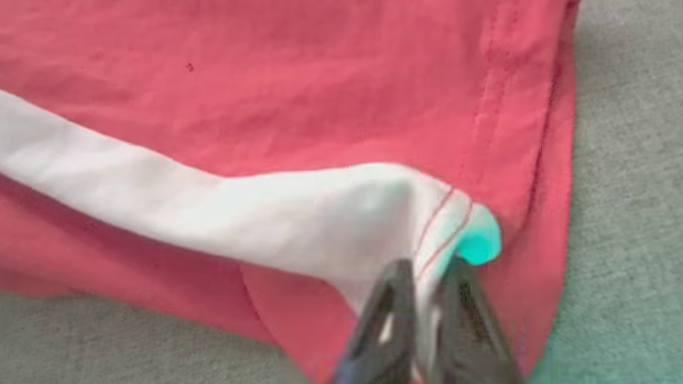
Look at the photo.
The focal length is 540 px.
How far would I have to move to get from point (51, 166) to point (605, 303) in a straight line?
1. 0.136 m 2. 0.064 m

1. 0.136 m

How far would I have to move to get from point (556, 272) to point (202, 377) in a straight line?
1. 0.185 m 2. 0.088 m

2. 0.088 m

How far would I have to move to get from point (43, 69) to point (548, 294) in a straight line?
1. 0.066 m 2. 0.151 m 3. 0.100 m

2. 0.151 m

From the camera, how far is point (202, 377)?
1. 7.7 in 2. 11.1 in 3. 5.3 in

3. 5.3 in

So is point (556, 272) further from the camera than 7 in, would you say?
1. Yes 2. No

2. No

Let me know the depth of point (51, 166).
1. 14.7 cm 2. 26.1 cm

1. 14.7 cm

